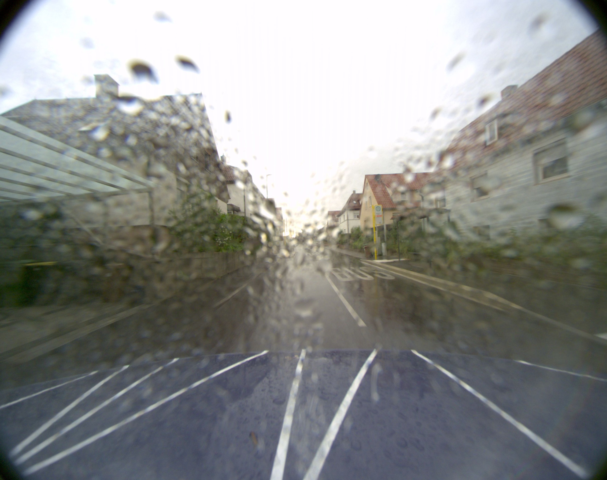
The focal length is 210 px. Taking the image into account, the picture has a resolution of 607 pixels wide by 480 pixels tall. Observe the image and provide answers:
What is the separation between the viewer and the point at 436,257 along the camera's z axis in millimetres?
10621

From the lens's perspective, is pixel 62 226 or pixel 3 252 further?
pixel 62 226

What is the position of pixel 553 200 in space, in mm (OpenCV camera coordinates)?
(8475, -1411, 7264)

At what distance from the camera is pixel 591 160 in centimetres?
626

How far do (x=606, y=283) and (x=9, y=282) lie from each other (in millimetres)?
13492

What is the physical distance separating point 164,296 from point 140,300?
49cm

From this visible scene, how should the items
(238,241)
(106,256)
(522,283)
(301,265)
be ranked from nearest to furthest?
(106,256)
(522,283)
(238,241)
(301,265)

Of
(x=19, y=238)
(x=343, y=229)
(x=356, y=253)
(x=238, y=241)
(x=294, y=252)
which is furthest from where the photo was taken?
(x=343, y=229)

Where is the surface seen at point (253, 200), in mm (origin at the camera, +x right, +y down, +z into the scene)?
(-6141, -5031, 25613)

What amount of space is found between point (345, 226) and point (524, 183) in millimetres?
35514

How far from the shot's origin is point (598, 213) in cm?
617

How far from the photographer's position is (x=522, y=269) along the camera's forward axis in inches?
255

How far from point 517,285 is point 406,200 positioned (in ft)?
62.6

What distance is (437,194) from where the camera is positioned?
13.7 meters

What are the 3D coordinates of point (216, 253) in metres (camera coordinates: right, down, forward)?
(-3.65, 0.47, 8.88)

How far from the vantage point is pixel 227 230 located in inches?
472

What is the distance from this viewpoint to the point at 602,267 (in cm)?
489

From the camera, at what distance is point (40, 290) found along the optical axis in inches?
195

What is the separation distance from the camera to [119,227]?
817cm

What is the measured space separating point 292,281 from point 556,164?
1036cm

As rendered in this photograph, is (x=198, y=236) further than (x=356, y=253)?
No

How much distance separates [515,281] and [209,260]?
34.5 feet

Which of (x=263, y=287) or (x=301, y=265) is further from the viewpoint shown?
(x=301, y=265)
